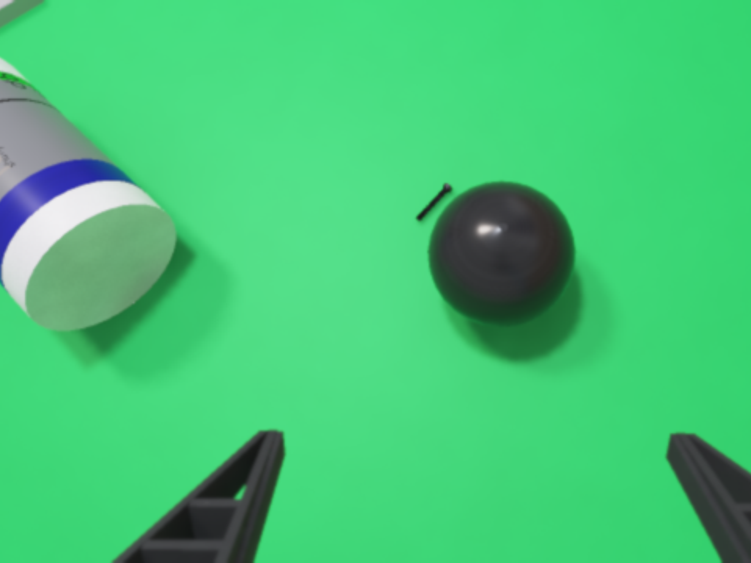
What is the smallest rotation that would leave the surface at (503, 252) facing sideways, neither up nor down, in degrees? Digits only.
71
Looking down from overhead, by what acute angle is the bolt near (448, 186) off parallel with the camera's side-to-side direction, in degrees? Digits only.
46
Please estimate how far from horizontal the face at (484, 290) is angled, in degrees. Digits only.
49
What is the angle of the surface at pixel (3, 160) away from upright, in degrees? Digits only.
79
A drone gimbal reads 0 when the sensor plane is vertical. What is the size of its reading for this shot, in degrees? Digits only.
71
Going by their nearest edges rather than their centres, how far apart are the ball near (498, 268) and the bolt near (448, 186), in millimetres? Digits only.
21
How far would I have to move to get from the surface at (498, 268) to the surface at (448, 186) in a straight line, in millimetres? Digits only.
76
